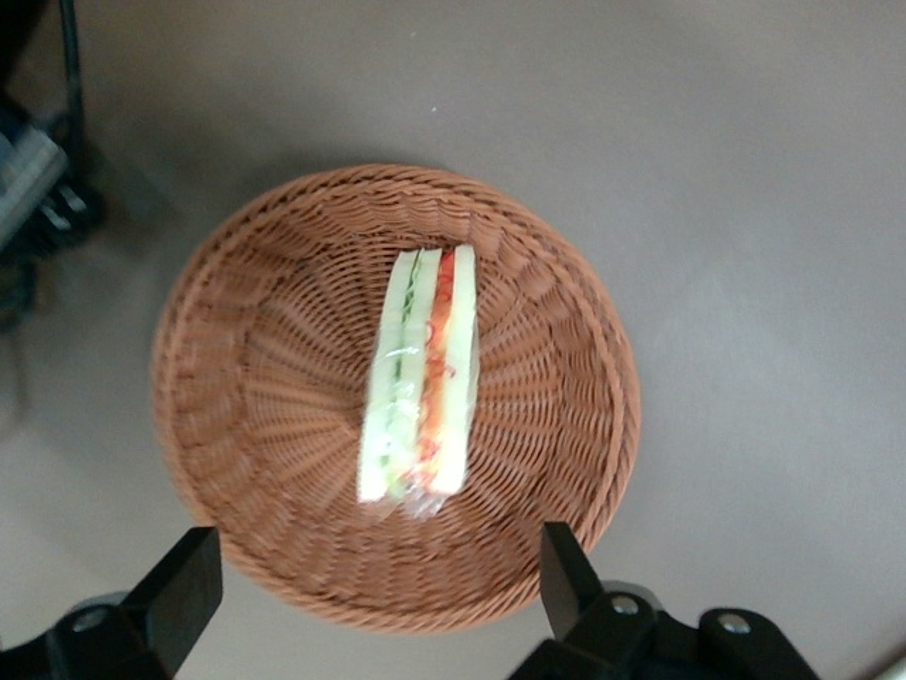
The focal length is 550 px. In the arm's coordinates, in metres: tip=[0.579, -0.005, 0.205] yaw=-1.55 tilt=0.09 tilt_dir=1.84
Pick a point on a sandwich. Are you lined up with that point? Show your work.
Sandwich: pixel (421, 376)
Where the gripper would land: (448, 418)
Offset right in the image ≈ -0.015 m
Offset up in the image ≈ 0.017 m
Image right, in the arm's axes = (cos(yaw), sin(yaw)) = (cos(-1.55), sin(-1.55)) = (0.021, -1.000)
Image up, in the arm's axes = (-sin(yaw), cos(yaw)) = (1.000, 0.021)
Move = offset right × image right + offset up × image up = -0.015 × (0.021, -1.000) + 0.017 × (1.000, 0.021) = (0.017, 0.015) m
Target = tip + move = (0.579, -0.005) + (0.017, 0.015) = (0.596, 0.010) m
Distance to move = √(0.017² + 0.015²) = 0.023 m
Lined up (within 0.02 m)? 0.023 ≥ 0.02, so no
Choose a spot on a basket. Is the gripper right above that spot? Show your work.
Basket: pixel (269, 425)
Where the gripper would land: (448, 418)
Offset right in the image ≈ -0.134 m
Offset up in the image ≈ -0.040 m
Image right, in the arm's axes = (cos(yaw), sin(yaw)) = (cos(-1.55), sin(-1.55)) = (0.021, -1.000)
Image up, in the arm's axes = (-sin(yaw), cos(yaw)) = (1.000, 0.021)
Move = offset right × image right + offset up × image up = -0.134 × (0.021, -1.000) + (-0.040) × (1.000, 0.021) = (-0.043, 0.133) m
Target = tip + move = (0.579, -0.005) + (-0.043, 0.133) = (0.536, 0.128) m
Distance to move = √((-0.043)² + 0.133²) = 0.140 m
Lined up (within 0.02 m)? 0.140 ≥ 0.02, so no
